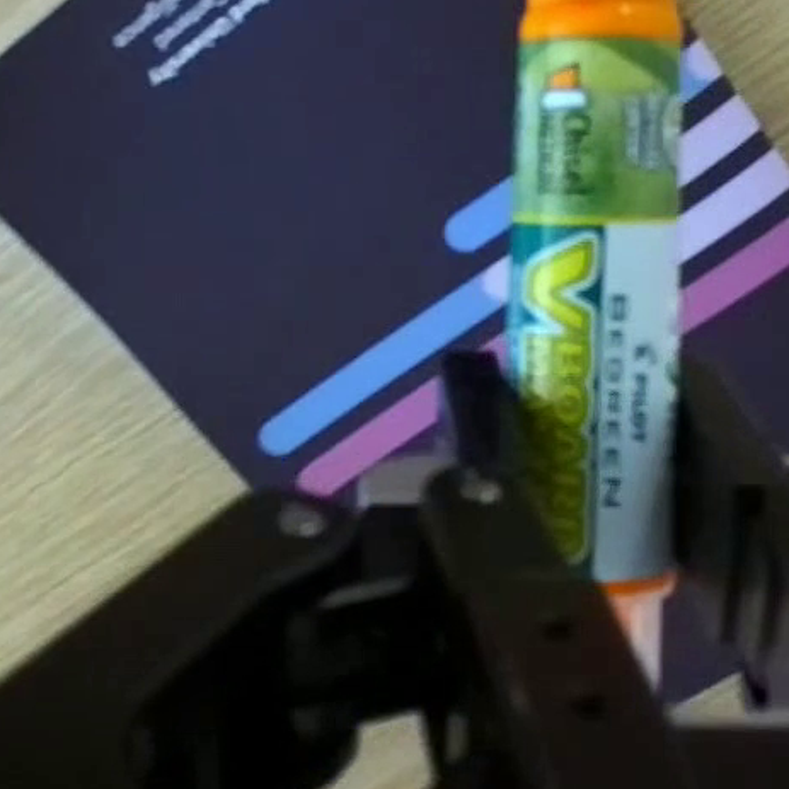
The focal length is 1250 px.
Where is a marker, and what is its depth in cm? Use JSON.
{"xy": [593, 282], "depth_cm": 15.0}
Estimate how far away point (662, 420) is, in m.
0.151
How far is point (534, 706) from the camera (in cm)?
8.8
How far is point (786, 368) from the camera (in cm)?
26.0
